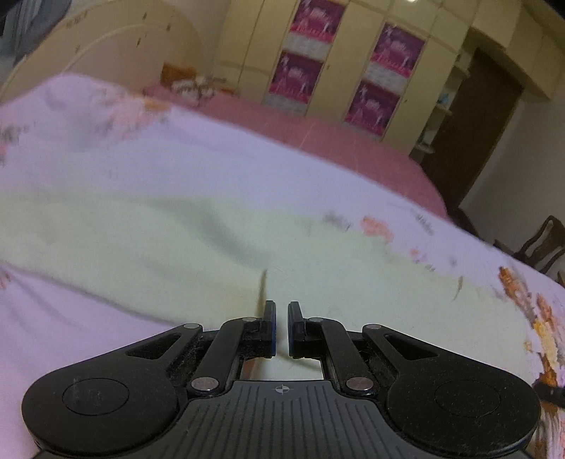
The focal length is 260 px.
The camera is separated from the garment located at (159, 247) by 7.2 inches.
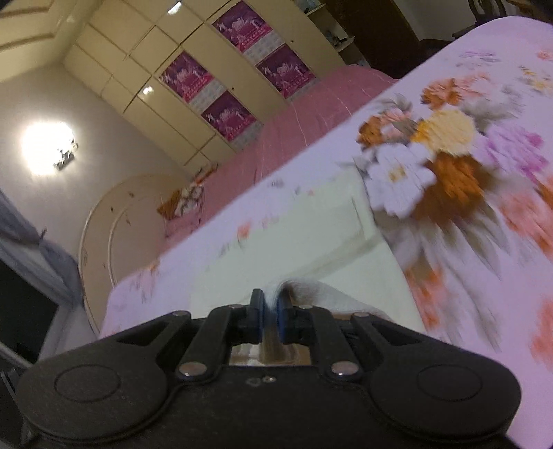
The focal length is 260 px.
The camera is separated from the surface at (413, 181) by 12.2 inches.
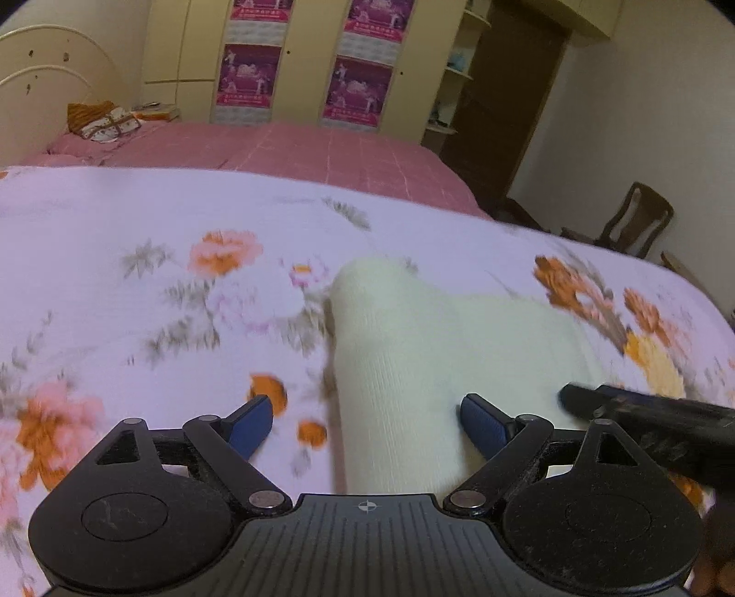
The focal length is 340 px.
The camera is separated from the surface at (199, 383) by 6.4 inches.
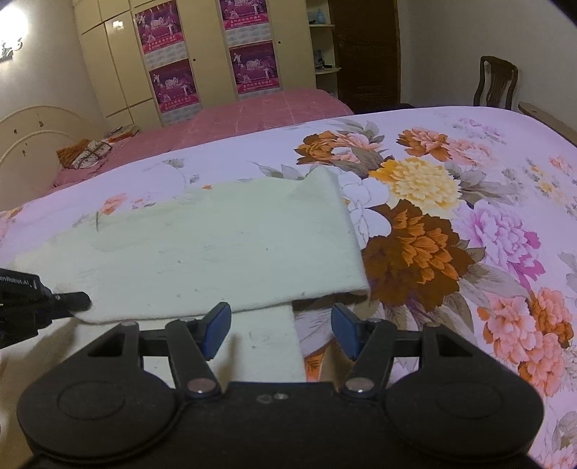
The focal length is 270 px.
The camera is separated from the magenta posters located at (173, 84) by 76.6 inches.
